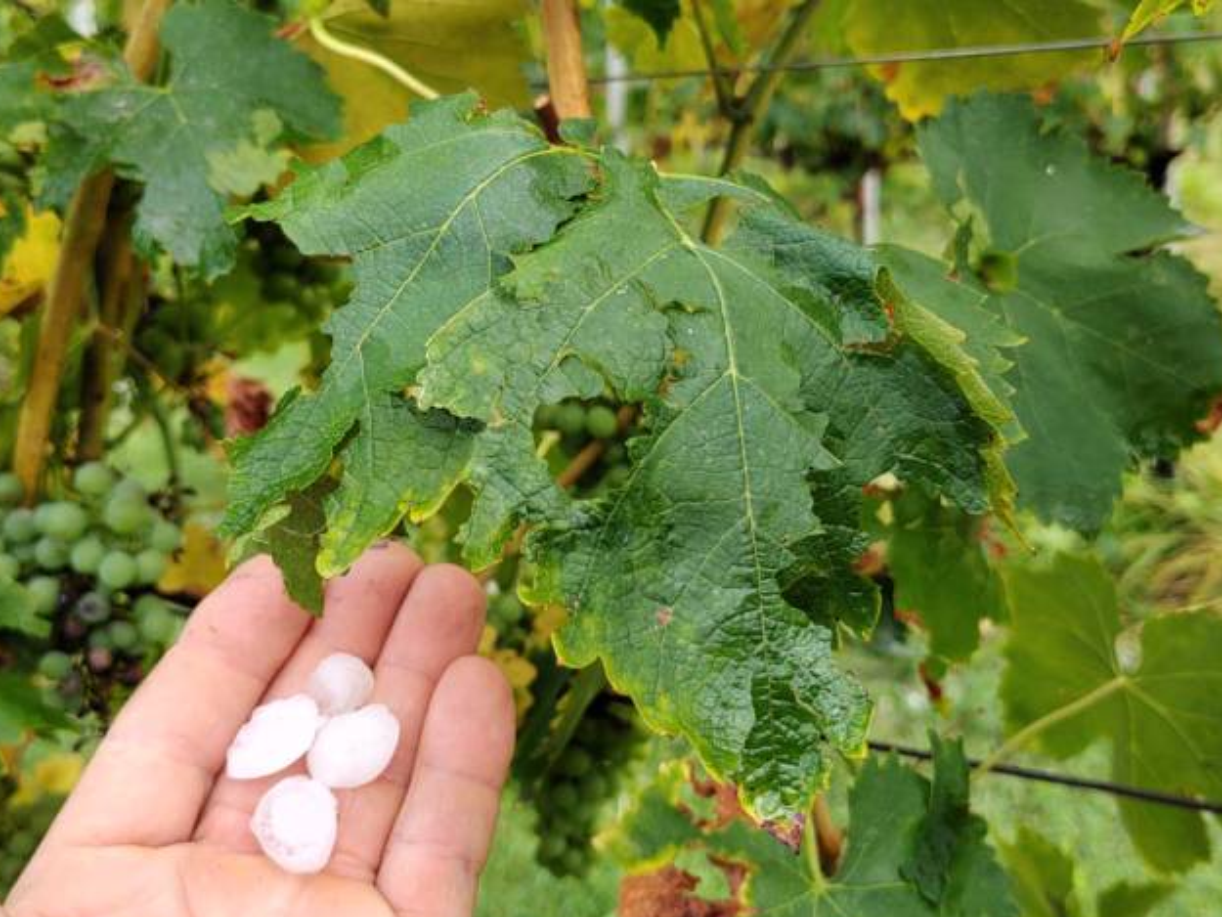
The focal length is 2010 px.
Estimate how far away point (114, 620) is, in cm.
73.7
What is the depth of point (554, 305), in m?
0.505
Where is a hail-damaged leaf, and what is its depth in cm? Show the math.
Location: (403, 272)
Edges: (227, 530), (505, 116)
Span in pixels = sqrt((505 - 227)^2 + (530 - 116)^2) = 499 px
Real span ≈ 13.1 cm
Distance from the camera = focal length * real span / span in pixels = 2010 * 13.1 / 499 = 52.8 cm
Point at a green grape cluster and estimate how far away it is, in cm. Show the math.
Location: (585, 783)
Edges: (546, 867), (622, 700)
Span in pixels = sqrt((622 - 546)^2 + (867 - 700)^2) = 183 px
Real span ≈ 7.1 cm
Distance from the camera = focal length * real span / span in pixels = 2010 * 7.1 / 183 = 78.0 cm
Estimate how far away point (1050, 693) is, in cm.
82.4
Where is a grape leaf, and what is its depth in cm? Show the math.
Location: (697, 438)
Edges: (286, 192), (867, 585)
Span in pixels = sqrt((867 - 286)^2 + (585 - 192)^2) = 701 px
Real span ≈ 17.7 cm
Distance from the camera = focal length * real span / span in pixels = 2010 * 17.7 / 701 = 50.8 cm
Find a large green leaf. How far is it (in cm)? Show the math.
Location: (1078, 304)
Edges: (1000, 96), (1136, 456)
Span in pixels = sqrt((1136 - 1000)^2 + (456 - 96)^2) = 385 px
Real span ≈ 13.4 cm
Distance from the camera = focal length * real span / span in pixels = 2010 * 13.4 / 385 = 70.0 cm
